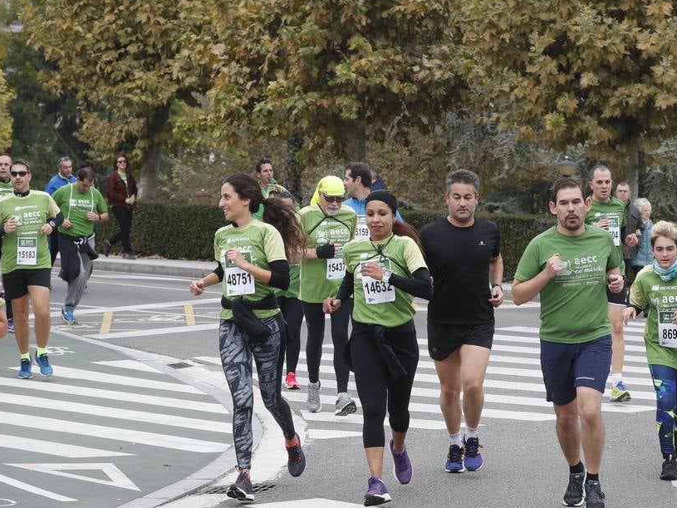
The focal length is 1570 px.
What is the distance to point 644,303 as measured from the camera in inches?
406

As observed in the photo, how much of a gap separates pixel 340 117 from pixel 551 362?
22460 millimetres

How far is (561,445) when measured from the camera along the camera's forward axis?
8.96 meters

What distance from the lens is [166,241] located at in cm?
3434

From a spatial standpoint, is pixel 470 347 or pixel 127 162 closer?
pixel 470 347

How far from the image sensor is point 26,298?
13840mm

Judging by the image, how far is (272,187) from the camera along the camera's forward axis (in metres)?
15.8

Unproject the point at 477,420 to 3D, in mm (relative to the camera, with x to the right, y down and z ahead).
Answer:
(883, 1057, 9977)

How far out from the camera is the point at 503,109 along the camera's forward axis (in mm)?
34436

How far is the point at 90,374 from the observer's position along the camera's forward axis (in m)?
14.8

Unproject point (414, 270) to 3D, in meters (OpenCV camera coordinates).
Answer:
(0.44, 0.10, 9.05)

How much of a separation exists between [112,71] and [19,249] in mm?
22843

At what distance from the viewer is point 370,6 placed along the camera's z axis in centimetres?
2985

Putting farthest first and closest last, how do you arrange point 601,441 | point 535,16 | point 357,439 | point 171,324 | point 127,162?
point 127,162 → point 535,16 → point 171,324 → point 357,439 → point 601,441

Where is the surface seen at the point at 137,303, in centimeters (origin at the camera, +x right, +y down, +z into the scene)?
(-294, 72, 2302)

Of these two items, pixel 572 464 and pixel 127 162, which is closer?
pixel 572 464

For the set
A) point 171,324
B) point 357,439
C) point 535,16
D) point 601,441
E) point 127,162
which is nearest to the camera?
point 601,441

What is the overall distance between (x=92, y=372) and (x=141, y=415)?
2.49 meters

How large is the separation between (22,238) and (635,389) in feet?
18.5

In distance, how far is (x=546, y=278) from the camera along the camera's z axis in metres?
8.66

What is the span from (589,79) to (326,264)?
47.2 ft

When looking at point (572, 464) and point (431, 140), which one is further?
point (431, 140)

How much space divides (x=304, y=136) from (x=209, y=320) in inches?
542
